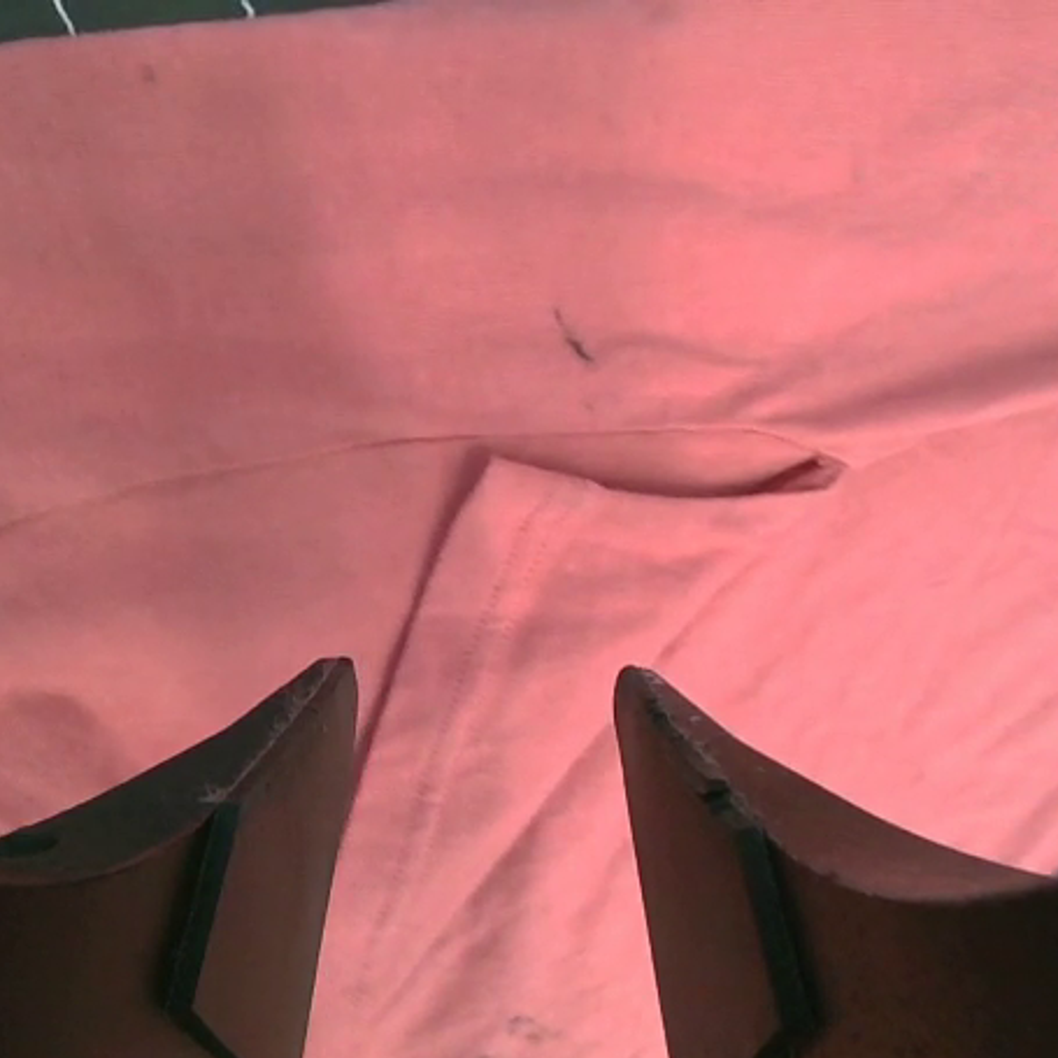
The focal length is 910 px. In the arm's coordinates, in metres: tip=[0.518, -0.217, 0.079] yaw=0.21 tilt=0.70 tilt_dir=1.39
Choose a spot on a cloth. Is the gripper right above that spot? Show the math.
Cloth: at (768, 354)
Where the gripper would land: (411, 600)
Offset right in the picture: about 0.083 m
Offset up in the picture: about 0.053 m
Picture right, in the arm's axes = (cos(yaw), sin(yaw)) = (cos(0.21), sin(0.21)) = (0.978, 0.208)
Picture up, in the arm's axes = (-sin(yaw), cos(yaw)) = (-0.208, 0.978)
Move = offset right * picture right + offset up * picture up = 0.083 * (0.978, 0.208) + 0.053 * (-0.208, 0.978) = (0.070, 0.069) m
Goal = tip + move = (0.518, -0.217) + (0.070, 0.069) = (0.588, -0.148) m
Distance to move = sqrt(0.070^2 + 0.069^2) = 0.098 m
Lined up (within 0.02 m)? 0.098 >= 0.02, so no
